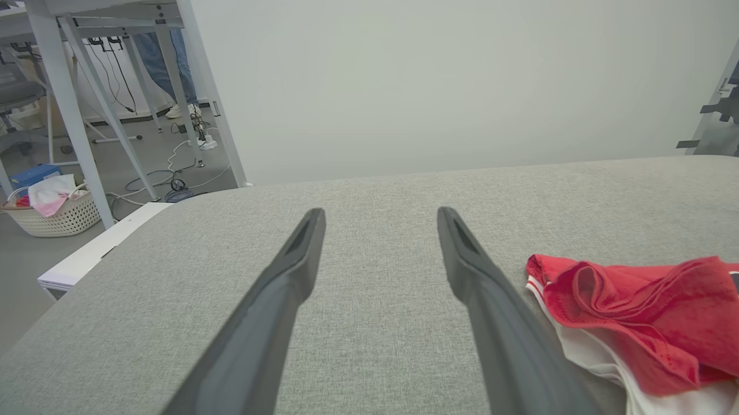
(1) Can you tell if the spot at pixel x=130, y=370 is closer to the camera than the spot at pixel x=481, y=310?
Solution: No.
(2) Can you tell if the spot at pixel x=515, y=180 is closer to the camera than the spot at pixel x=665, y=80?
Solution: Yes.
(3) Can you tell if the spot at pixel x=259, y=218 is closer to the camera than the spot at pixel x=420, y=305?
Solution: No.
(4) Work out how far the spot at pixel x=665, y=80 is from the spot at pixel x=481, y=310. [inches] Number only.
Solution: 35.8
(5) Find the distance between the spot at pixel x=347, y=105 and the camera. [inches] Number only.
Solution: 25.6
